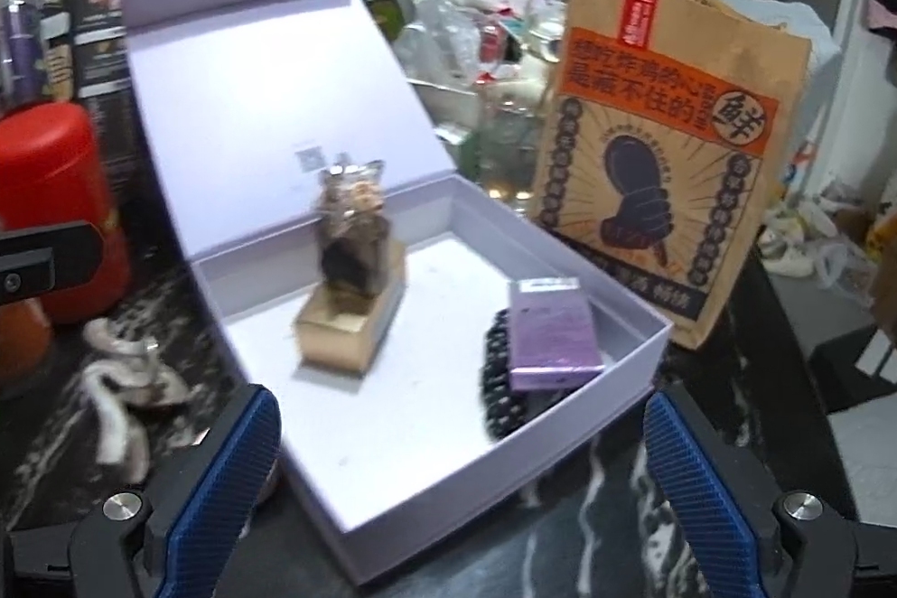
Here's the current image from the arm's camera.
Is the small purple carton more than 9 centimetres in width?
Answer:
no
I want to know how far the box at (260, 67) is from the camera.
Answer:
about 42 centimetres
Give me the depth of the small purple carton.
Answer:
about 32 centimetres
